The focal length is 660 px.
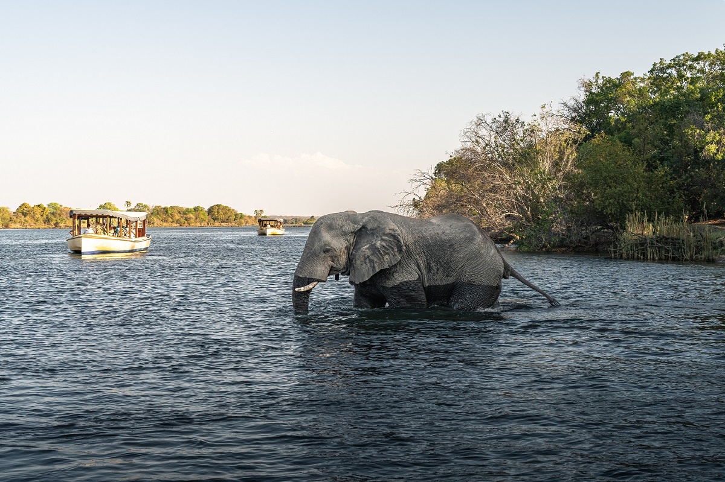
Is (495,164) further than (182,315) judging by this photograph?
Yes

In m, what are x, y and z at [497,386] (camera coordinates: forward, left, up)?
(8.56, -1.76, -1.90)

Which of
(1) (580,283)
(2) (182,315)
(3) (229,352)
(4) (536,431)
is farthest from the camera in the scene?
(1) (580,283)

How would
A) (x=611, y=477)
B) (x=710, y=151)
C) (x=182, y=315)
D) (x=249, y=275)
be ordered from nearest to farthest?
(x=611, y=477), (x=182, y=315), (x=249, y=275), (x=710, y=151)

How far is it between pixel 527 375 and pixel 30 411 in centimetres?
635

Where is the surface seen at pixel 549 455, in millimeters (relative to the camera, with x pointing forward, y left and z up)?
(6156, -1748, -2011)

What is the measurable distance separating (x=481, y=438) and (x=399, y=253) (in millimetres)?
6523

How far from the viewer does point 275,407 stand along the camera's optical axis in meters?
7.77

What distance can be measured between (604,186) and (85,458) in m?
38.3

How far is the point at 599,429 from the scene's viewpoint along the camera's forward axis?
684 centimetres

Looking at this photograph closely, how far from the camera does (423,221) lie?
14.0 m

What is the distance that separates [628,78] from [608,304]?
204ft

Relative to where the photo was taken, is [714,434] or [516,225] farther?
[516,225]

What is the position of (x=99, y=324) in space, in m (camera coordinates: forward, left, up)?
(14.76, 5.90, -1.88)

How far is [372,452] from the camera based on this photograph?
6.31 meters

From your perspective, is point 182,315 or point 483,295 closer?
point 483,295

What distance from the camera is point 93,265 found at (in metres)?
39.5

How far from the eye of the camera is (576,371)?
9344mm

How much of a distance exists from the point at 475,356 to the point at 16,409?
6.41 m

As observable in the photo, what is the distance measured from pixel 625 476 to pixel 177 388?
561 centimetres

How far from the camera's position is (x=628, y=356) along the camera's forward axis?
10.3 meters

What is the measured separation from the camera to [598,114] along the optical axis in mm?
66625

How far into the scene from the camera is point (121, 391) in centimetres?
856
